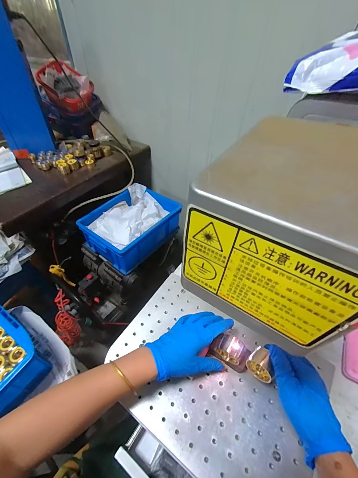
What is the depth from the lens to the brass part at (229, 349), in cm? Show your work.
Edge pixels: (235, 336), (226, 363)
Physical size parallel to the image plane ~ 4.8 cm
Size in pixels = sqrt((235 - 226)**2 + (363 - 336)**2) = 28 px
Focal length ~ 210 px
Distance = focal length * physical size / size in pixels = 210 * 4.8 / 28 = 36.0 cm
